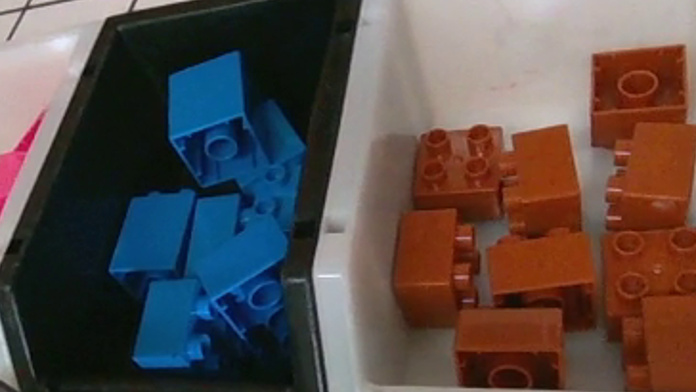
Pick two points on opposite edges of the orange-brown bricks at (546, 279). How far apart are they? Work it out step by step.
Actual size ≈ 3.2 cm
Edge pixels: (488, 279), (595, 279)
Apparent size = 595 − 488 = 107 px
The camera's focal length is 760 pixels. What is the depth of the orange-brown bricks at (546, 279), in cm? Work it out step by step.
Distance from the camera = focal length × actual size ÷ apparent size = 760 × 3.2 ÷ 107 = 22.7 cm
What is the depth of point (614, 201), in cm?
24.7
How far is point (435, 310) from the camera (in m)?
0.261
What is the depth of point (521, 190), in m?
0.258
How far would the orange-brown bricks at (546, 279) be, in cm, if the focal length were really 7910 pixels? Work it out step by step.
Distance from the camera = focal length × actual size ÷ apparent size = 7910 × 3.2 ÷ 107 = 236.6 cm
